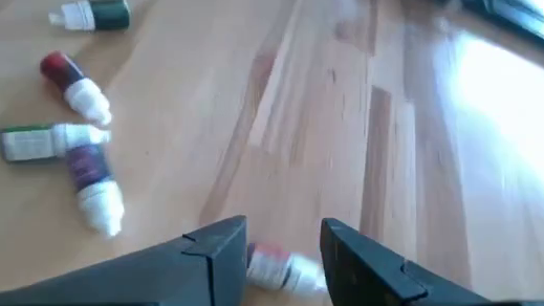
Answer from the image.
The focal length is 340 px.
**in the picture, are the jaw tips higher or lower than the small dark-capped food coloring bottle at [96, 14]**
Lower.

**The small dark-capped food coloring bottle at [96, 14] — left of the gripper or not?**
Yes.

